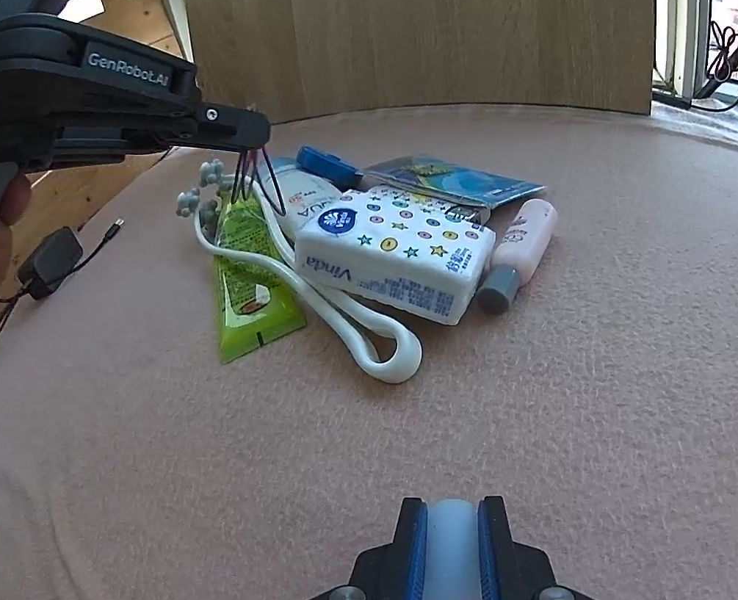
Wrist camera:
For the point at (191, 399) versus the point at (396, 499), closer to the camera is the point at (396, 499).
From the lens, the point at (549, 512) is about 116mm away.
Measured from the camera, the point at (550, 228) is 204mm away.
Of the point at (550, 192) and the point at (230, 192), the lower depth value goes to the point at (550, 192).
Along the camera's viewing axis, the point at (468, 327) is 184mm out.
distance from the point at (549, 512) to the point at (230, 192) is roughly 287mm
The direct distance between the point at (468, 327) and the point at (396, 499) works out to 79mm.
